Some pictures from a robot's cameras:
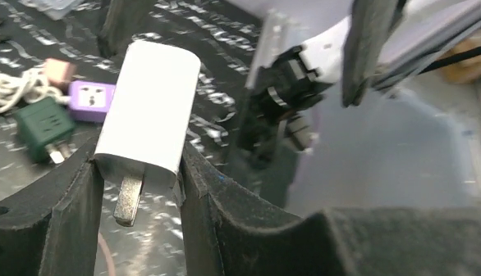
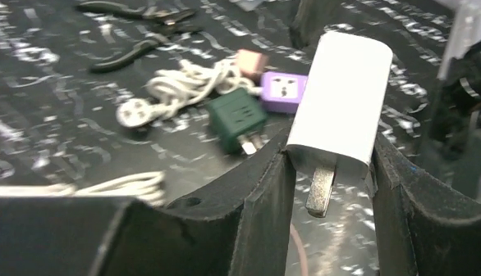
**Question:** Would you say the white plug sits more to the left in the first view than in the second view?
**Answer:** Yes

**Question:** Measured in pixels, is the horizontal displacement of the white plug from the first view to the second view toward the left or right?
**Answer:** Right

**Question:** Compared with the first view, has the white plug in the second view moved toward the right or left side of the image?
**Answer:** Right

